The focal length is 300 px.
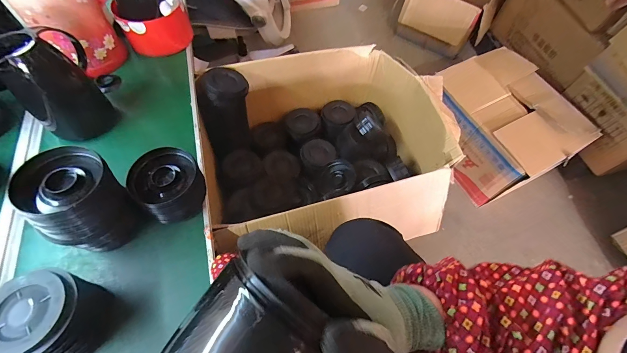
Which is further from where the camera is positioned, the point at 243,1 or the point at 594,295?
the point at 243,1

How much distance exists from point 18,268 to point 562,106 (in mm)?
1817

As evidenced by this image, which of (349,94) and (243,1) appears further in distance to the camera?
(243,1)

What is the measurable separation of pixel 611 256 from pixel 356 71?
159.9 centimetres

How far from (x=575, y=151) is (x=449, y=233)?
2.029ft

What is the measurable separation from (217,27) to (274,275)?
54.66 inches

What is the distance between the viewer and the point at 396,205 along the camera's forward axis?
73.1 centimetres

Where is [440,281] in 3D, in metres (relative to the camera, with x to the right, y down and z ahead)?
(0.119, 0.098, 0.276)

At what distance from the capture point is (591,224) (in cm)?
150.1

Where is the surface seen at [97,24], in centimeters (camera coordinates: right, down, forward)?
(-51.5, -36.2, 70.2)

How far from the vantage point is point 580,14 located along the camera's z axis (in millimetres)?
1384

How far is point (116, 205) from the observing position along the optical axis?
507 millimetres

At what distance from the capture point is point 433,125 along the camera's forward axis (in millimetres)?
831

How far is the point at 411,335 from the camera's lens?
25.0 cm

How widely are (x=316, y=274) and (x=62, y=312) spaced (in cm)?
41.2

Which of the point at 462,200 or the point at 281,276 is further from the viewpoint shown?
the point at 462,200

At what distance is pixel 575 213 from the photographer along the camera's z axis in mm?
1518

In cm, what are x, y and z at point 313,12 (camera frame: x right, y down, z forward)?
(-0.2, -127.3, 229.7)

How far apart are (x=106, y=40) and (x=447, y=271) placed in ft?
2.932

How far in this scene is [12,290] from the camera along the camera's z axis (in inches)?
16.42

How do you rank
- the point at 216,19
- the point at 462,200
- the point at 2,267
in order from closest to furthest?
1. the point at 2,267
2. the point at 216,19
3. the point at 462,200

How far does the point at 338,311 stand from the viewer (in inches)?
8.86

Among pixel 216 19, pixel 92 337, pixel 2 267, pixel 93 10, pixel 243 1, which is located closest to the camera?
pixel 92 337
